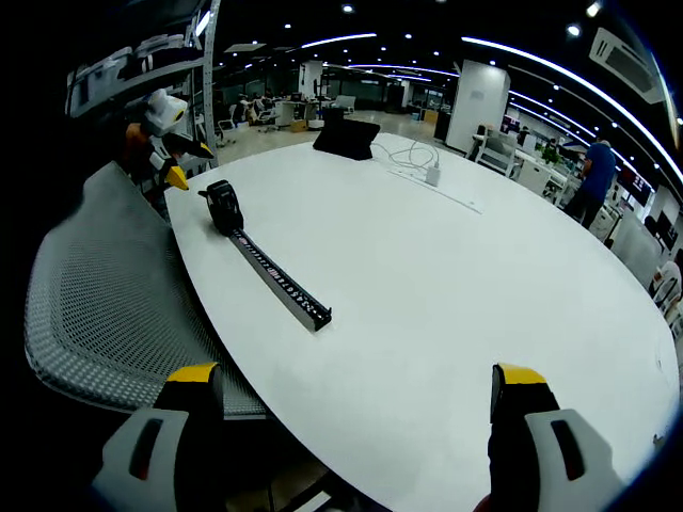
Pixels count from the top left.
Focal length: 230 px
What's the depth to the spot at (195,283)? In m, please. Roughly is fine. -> 0.28
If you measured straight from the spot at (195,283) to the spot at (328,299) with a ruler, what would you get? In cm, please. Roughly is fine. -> 20
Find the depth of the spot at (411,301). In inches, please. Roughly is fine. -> 11
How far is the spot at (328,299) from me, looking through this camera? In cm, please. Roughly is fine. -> 28
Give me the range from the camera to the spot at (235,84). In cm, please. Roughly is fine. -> 385
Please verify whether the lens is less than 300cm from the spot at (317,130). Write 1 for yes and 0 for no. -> 0
